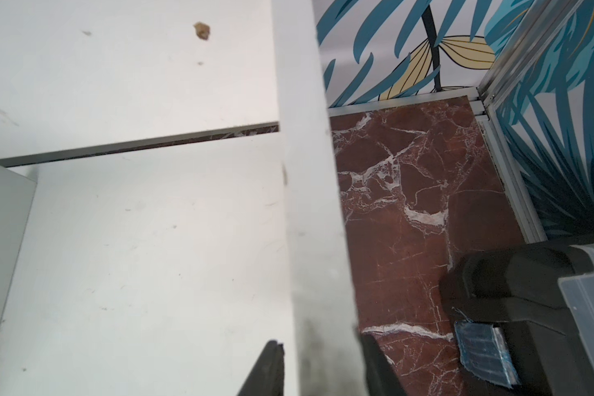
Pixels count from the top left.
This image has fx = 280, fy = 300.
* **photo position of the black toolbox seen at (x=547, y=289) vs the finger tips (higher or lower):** Higher
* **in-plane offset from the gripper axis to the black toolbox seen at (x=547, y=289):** Right 18 centimeters and down 7 centimeters
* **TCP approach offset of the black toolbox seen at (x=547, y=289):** 10 centimeters
